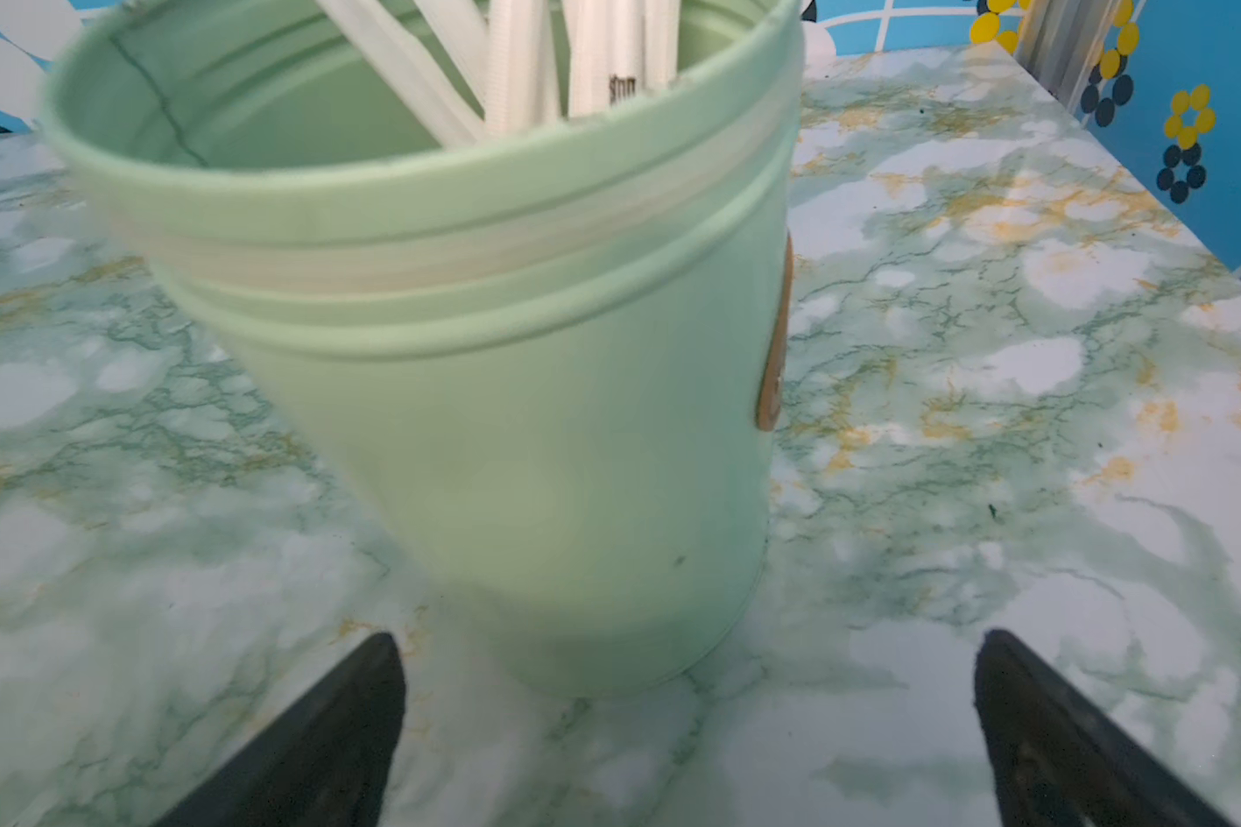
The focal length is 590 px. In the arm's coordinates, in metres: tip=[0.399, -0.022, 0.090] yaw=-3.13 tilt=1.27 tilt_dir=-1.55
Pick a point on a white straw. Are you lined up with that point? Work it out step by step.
White straw: at (433, 109)
Spot straight below the gripper: (688, 781)
Error right in the image ≈ -0.043 m
Error up in the image ≈ 0.071 m
Image right, in the arm's axes = (cos(yaw), sin(yaw)) = (cos(-3.13), sin(-3.13)) = (-1.000, -0.012)
Image up, in the arm's axes = (-sin(yaw), cos(yaw)) = (0.012, -1.000)
Move = error right × image right + error up × image up = -0.043 × (-1.000, -0.012) + 0.071 × (0.012, -1.000) = (0.044, -0.070) m
New position = tip + move = (0.399, -0.022) + (0.044, -0.070) = (0.443, -0.092) m
Distance to move = √(0.044² + (-0.070)²) = 0.083 m
Lined up (within 0.02 m)? 0.083 ≥ 0.02, so no
